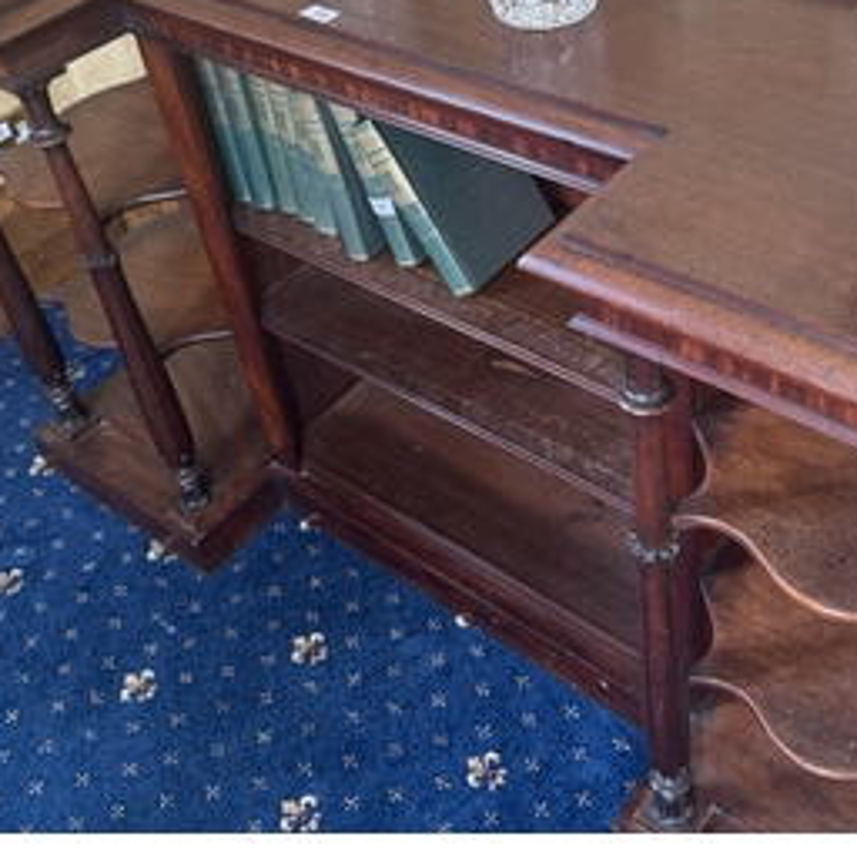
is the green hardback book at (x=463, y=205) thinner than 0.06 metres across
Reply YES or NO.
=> NO
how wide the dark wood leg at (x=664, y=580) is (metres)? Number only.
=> 0.048
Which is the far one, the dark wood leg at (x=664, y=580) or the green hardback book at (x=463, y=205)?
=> green hardback book
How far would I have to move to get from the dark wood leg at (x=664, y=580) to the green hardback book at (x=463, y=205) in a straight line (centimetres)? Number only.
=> 46.2
